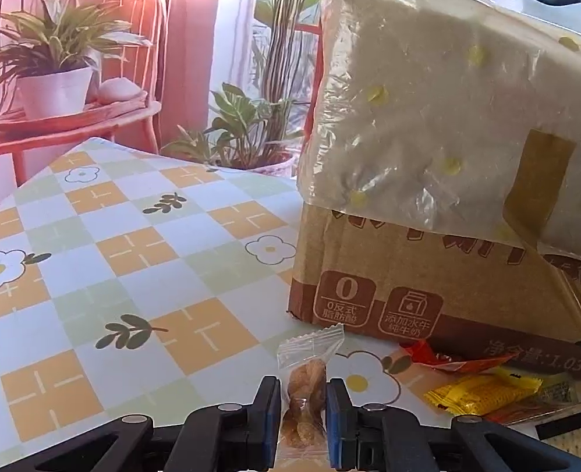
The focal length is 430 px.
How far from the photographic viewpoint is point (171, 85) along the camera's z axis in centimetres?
81.0

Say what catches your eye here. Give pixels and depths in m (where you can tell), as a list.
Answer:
- yellow packet (477,394): 0.231 m
- checked tablecloth (75,298): 0.288 m
- box (483,181): 0.213 m
- twisted fried snack (305,386)
- potted plant (53,84): 0.647 m

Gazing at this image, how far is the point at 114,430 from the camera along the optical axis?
8.5cm

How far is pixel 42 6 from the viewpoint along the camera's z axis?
22.00 inches

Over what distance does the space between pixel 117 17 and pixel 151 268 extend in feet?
1.853

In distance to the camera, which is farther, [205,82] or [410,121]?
[205,82]

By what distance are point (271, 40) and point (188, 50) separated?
0.203 meters

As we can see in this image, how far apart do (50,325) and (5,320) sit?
3.9 cm

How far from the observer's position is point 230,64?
870mm

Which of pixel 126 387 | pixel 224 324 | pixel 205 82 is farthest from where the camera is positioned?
pixel 205 82

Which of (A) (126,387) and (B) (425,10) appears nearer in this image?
(B) (425,10)

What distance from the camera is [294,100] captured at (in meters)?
1.036

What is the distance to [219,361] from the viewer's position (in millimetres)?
262

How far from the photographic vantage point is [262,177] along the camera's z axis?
1.601 feet

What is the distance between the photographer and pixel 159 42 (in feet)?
2.434

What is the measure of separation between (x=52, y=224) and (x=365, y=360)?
30.1 cm

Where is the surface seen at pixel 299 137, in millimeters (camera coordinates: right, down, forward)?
(22, -253, 1105)

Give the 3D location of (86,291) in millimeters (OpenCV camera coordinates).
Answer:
(-151, 38, 297)
